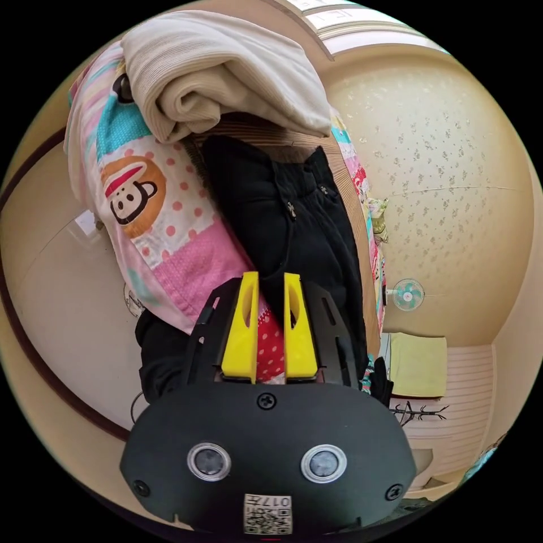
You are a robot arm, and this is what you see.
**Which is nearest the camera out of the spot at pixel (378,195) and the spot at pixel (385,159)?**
spot at pixel (385,159)

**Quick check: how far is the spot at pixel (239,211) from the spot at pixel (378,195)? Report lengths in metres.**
1.8

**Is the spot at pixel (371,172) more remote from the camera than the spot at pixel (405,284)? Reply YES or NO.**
NO

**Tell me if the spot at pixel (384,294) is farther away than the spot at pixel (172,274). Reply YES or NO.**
YES

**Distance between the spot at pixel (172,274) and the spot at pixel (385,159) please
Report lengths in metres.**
1.9

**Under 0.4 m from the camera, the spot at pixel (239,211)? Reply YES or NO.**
YES

